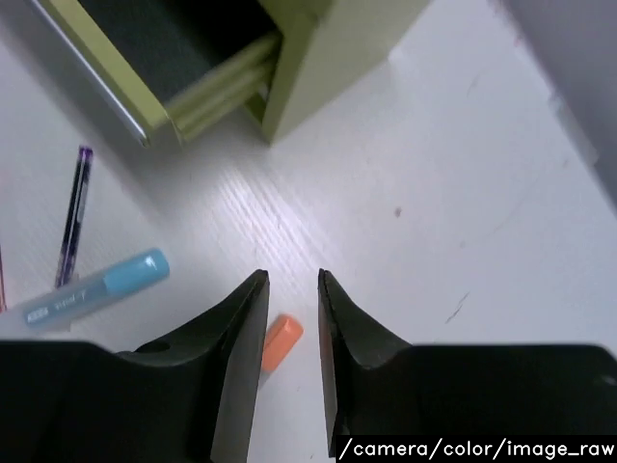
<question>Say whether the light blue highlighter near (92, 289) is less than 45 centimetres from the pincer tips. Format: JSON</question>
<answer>{"value": true}</answer>
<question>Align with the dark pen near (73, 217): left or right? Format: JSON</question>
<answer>{"value": "left"}</answer>
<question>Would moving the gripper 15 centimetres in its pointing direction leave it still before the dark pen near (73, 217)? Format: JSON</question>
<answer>{"value": false}</answer>
